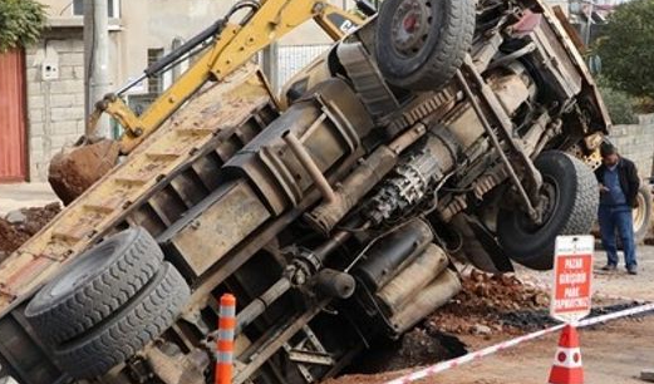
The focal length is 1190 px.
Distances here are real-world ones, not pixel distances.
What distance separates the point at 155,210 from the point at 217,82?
297 centimetres

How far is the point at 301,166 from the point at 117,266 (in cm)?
196

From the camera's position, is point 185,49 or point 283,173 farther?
point 185,49

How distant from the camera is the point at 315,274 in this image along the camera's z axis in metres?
9.54

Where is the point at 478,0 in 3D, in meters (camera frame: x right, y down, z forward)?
(1.34, -1.69, 10.45)

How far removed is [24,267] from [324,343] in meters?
2.68

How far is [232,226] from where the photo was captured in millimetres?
9123

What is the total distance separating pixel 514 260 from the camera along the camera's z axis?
10.3 meters

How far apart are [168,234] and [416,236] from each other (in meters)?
2.16

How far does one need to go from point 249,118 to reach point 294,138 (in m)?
0.88

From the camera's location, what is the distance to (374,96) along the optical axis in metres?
9.71

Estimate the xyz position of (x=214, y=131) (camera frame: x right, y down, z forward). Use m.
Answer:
(-0.98, -0.53, 10.39)

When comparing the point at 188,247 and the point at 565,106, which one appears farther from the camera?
the point at 565,106

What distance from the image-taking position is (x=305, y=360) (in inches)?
401

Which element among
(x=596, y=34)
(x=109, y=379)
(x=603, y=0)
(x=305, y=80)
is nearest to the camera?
(x=109, y=379)

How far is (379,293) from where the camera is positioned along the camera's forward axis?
9.68 meters

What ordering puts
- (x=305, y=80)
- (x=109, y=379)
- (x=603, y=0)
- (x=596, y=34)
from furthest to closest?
(x=603, y=0) > (x=596, y=34) > (x=305, y=80) > (x=109, y=379)

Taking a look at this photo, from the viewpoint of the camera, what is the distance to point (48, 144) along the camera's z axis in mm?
21819

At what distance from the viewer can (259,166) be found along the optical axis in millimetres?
9258

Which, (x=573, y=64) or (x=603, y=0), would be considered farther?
(x=603, y=0)

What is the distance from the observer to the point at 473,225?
416 inches

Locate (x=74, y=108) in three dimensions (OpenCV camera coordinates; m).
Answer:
(-4.64, -1.54, 22.11)

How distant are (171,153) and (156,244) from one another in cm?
199
